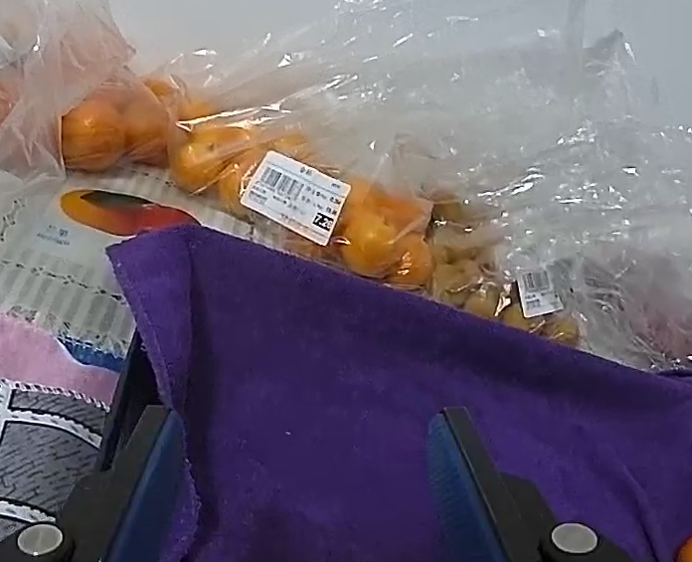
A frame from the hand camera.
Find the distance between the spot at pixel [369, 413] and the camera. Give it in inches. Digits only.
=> 10.3
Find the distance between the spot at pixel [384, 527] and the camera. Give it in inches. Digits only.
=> 8.4
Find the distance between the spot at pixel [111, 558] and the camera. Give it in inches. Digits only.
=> 2.9
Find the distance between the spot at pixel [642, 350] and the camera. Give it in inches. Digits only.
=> 14.8
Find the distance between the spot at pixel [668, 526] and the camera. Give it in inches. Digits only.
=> 10.6
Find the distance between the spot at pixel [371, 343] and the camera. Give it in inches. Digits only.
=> 11.1
